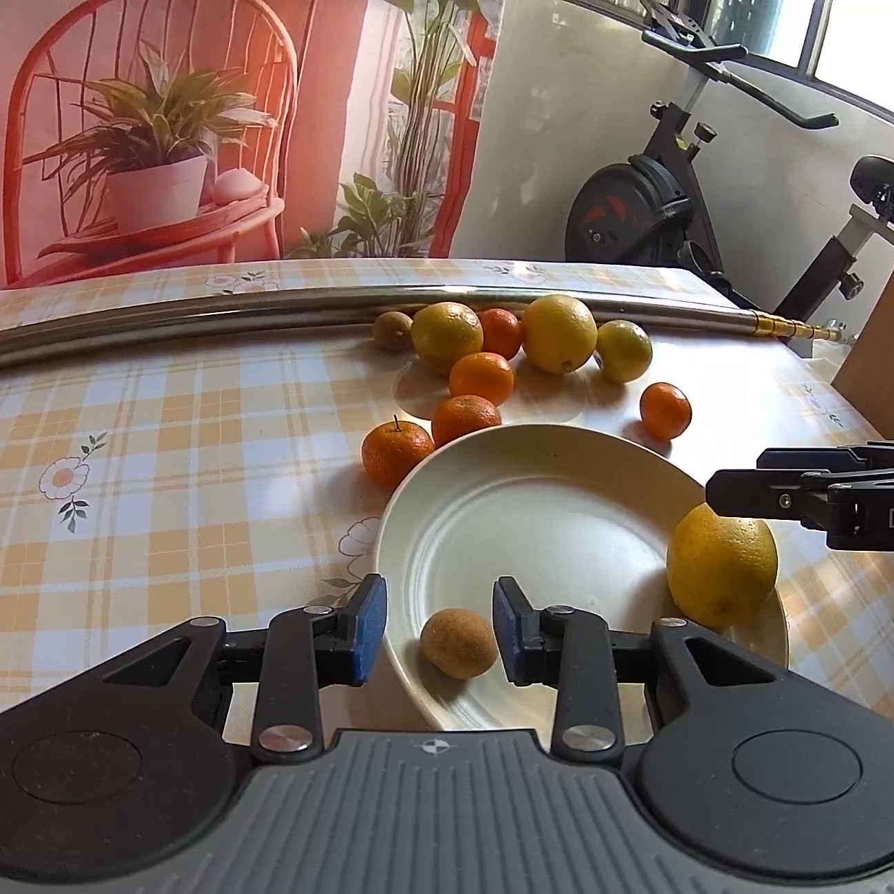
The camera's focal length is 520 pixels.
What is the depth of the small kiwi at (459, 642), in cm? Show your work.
Physical size ≈ 2.4 cm
Edges: (439, 669), (481, 616)
Apparent size = √((481 − 439)² + (669 − 616)²) = 68 px
Distance from the camera = focal length × physical size / apparent size = 520 × 2.4 / 68 = 18.4 cm
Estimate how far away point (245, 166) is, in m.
0.579
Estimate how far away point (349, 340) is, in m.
0.350
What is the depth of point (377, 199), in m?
0.831
